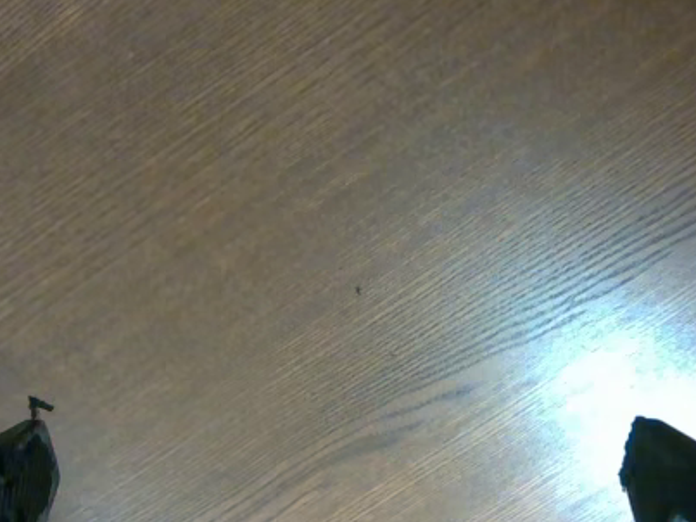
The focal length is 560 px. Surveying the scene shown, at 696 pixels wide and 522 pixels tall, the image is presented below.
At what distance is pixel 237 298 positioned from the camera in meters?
0.293

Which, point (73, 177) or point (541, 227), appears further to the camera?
point (541, 227)

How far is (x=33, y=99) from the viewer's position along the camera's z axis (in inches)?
10.46

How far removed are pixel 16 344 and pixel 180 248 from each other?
10.0 centimetres

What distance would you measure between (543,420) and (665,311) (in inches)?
3.60

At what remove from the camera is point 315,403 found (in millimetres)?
308

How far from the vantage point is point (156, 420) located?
300mm

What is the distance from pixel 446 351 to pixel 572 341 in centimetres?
7.1

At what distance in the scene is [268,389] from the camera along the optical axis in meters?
0.304

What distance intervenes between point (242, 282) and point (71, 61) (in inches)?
5.41

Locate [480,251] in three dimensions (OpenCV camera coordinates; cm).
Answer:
(7.1, -0.5, 30.2)

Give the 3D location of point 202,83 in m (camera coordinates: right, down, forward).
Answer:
(-0.072, -0.088, 0.273)

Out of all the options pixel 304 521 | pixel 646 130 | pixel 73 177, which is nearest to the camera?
pixel 73 177

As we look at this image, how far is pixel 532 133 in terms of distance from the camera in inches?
11.56

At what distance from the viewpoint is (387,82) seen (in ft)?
0.924

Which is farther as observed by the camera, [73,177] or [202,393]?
[202,393]

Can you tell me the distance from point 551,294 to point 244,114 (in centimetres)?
19.0

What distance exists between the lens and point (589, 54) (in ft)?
0.949

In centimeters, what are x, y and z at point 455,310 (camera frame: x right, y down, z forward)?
(5.8, 2.6, 30.6)

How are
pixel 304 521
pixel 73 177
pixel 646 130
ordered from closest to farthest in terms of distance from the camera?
pixel 73 177, pixel 646 130, pixel 304 521

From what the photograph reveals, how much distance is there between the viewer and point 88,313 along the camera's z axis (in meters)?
0.287

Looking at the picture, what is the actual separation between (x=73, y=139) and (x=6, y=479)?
0.752 ft
